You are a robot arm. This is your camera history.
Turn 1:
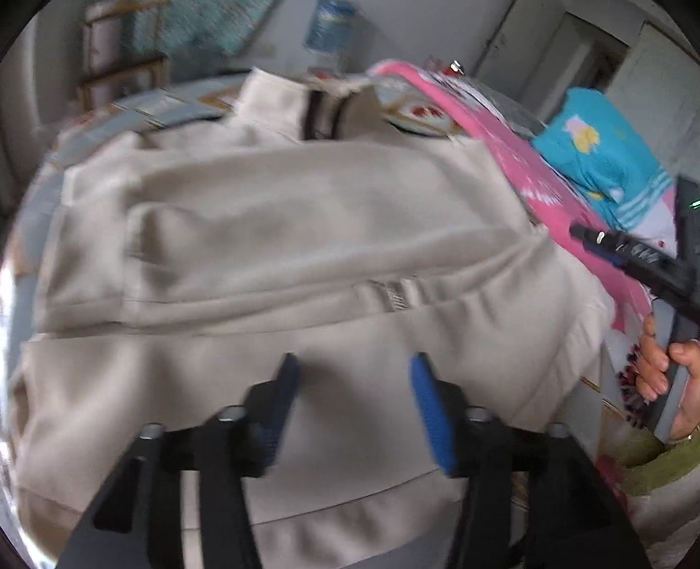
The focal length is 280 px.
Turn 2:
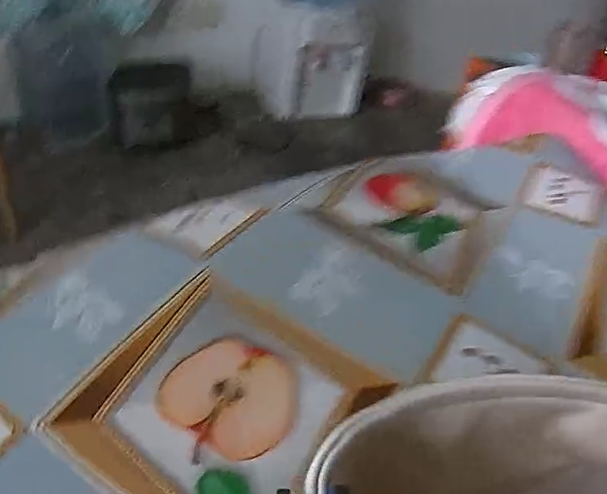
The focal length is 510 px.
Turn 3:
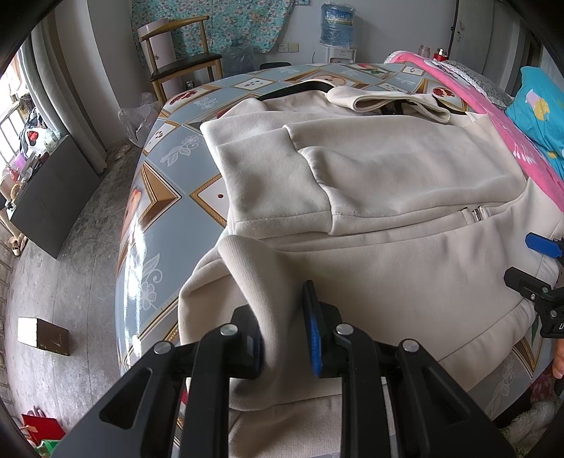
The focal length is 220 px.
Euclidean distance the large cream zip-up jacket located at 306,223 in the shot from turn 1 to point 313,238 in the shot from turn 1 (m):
0.015
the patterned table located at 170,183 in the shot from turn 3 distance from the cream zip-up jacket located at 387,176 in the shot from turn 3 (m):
0.208
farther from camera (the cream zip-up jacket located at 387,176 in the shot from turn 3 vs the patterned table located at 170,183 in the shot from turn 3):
patterned table
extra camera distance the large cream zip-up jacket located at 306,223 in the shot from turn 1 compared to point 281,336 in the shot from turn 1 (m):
0.040
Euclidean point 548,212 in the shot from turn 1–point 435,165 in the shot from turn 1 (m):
0.233
